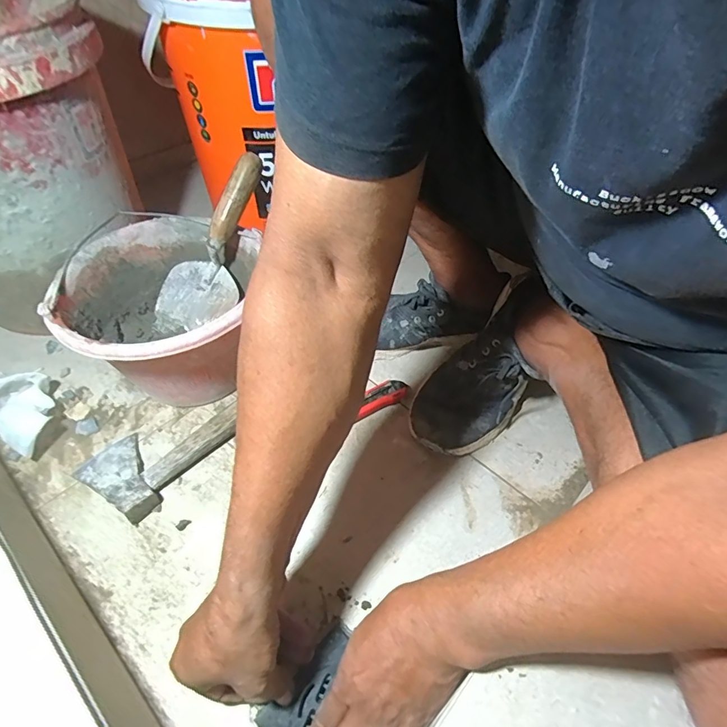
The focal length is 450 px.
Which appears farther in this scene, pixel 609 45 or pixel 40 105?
pixel 40 105

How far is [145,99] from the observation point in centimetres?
88.4

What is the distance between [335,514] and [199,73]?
621mm

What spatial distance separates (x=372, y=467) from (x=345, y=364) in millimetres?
261

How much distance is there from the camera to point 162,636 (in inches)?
16.63

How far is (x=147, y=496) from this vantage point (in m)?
0.486

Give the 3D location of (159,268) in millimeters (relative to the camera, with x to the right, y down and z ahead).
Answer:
(-285, -133, 624)

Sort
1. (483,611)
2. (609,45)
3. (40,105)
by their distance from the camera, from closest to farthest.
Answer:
(609,45) → (483,611) → (40,105)

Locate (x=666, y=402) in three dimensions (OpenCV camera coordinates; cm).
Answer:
(21.9, 2.8, 32.3)

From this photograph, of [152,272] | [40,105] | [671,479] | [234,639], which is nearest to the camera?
[671,479]

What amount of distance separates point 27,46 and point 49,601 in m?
0.550

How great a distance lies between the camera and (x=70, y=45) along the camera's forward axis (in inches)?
19.32

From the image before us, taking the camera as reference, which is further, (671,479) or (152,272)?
(152,272)

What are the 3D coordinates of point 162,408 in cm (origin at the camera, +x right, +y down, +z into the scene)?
(-26.4, 5.9, 58.9)

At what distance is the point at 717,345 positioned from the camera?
30.2 centimetres

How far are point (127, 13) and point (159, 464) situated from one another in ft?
2.880

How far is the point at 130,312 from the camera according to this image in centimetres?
60.2

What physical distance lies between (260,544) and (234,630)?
2.64 inches

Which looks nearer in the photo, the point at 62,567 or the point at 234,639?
the point at 234,639

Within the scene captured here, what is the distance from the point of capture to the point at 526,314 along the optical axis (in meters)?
0.501

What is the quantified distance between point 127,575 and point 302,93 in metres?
0.473

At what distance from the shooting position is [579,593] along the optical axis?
0.247m

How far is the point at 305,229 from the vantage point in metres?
0.268
